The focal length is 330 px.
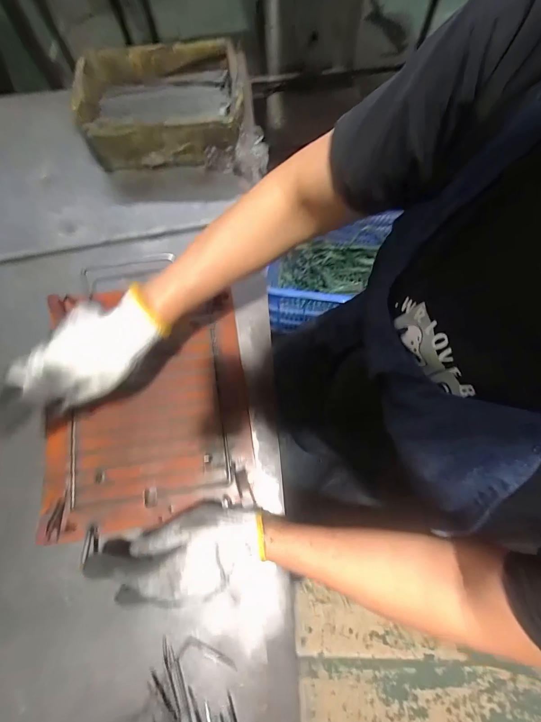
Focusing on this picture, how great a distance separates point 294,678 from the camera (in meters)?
0.345

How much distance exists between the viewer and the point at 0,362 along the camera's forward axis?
1.505ft

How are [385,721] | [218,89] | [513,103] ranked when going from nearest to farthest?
[513,103]
[218,89]
[385,721]

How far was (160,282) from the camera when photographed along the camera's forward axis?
0.332 meters

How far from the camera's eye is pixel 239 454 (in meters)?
0.403

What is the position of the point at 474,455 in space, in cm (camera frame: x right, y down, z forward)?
(13.5, 6.3, 21.8)

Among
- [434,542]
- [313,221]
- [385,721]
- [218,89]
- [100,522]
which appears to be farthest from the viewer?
[385,721]

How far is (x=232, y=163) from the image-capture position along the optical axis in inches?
20.77

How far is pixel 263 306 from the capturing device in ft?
1.549

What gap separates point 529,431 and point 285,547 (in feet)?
0.776

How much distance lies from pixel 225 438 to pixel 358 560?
0.194m

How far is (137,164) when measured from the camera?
1.769 feet

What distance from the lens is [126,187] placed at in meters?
0.537

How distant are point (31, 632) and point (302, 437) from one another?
1.536 ft

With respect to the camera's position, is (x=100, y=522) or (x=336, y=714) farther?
(x=336, y=714)

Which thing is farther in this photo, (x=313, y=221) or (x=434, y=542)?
(x=313, y=221)

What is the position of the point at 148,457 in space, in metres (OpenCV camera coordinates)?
(-0.147, 0.116, 0.397)

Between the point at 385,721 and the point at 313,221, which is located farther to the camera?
the point at 385,721

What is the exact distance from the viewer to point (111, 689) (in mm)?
334

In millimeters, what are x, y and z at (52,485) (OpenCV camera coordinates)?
(-252, 144, 381)

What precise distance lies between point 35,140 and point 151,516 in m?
0.703

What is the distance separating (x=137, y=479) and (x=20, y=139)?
2.190ft

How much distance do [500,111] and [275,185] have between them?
18.7 cm
